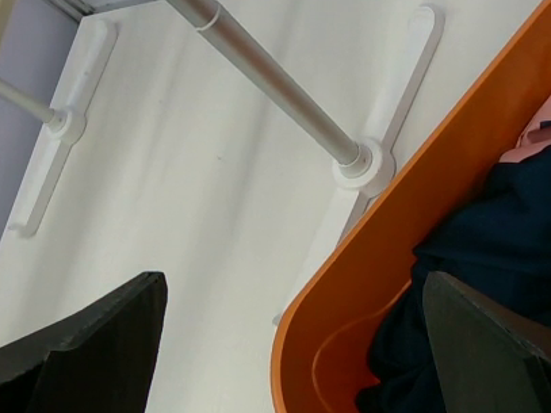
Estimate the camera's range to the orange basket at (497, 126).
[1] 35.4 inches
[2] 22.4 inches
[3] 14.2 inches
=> [3] 14.2 inches
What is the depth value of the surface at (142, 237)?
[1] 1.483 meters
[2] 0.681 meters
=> [2] 0.681 meters
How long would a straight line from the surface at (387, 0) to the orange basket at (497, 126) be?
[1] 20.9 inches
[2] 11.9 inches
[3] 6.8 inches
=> [2] 11.9 inches
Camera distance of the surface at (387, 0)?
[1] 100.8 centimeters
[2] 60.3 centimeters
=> [2] 60.3 centimeters
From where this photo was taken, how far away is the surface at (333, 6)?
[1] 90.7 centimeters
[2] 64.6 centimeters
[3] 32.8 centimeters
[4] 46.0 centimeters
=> [2] 64.6 centimeters
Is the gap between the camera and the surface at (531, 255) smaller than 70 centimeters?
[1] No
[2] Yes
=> [2] Yes
